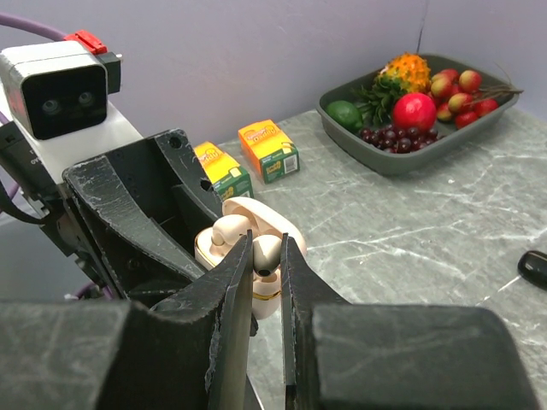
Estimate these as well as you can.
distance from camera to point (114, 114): 21.0 cm
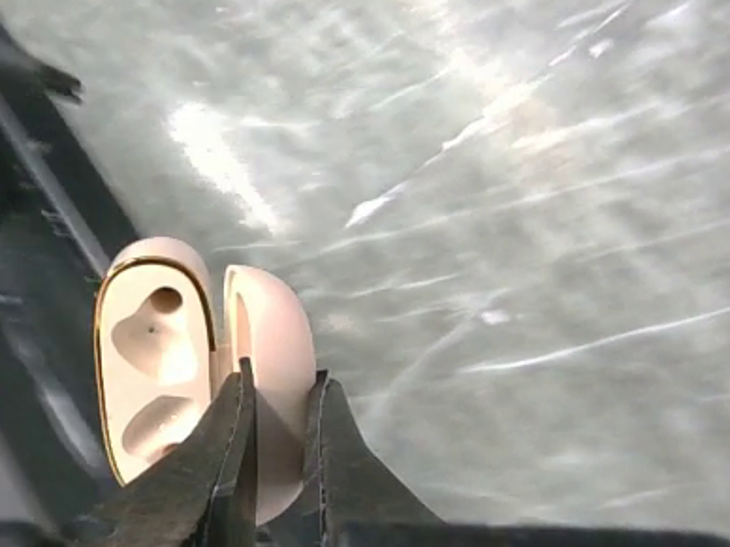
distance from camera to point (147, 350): 14.3 cm
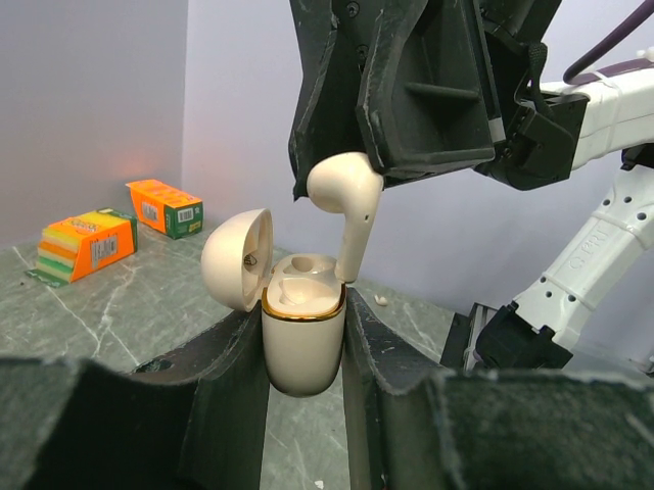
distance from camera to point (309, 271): 13.0 cm
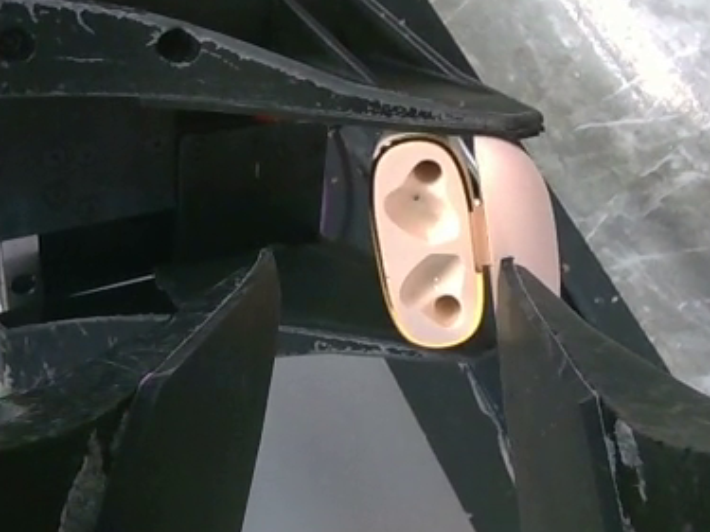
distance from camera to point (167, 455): 8.8 cm
